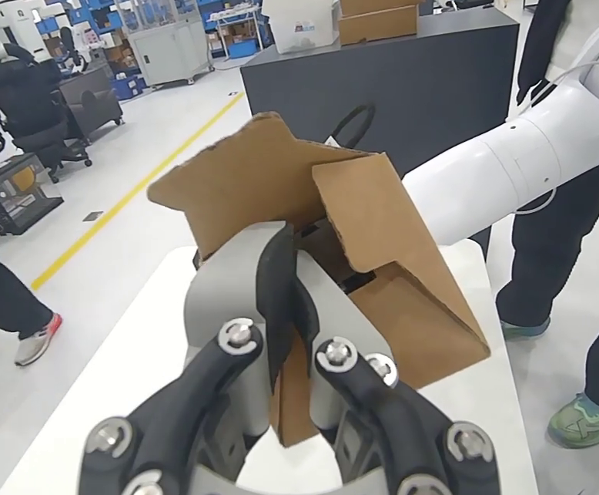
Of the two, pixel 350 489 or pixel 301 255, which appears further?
pixel 301 255

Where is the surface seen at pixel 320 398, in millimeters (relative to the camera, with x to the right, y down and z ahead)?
(5, 36, 88)

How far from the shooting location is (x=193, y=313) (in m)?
0.101

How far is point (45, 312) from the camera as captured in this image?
153.3cm

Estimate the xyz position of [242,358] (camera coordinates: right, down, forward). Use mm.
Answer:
(-13, 25, 83)

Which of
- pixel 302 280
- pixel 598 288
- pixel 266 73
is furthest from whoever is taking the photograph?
pixel 598 288

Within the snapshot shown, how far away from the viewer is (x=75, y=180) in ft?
10.471

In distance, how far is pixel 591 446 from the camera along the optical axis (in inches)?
36.26

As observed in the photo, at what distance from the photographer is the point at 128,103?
539.4 cm

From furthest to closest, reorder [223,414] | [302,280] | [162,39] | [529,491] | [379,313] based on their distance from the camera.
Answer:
1. [162,39]
2. [529,491]
3. [379,313]
4. [302,280]
5. [223,414]

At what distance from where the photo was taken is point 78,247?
2.194 metres

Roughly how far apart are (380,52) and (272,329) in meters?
1.039

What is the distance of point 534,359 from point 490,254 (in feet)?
1.705

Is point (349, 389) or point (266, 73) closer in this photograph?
point (349, 389)

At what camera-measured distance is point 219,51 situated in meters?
6.371

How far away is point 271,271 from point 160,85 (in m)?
6.659

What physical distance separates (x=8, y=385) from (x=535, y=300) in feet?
6.411

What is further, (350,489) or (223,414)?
(223,414)

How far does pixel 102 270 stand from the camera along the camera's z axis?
1.958m

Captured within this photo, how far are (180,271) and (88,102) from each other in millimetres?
4190

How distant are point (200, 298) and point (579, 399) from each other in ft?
4.000

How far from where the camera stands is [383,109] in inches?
41.27

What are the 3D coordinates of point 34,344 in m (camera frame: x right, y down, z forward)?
(-1.135, 0.413, 1.492)
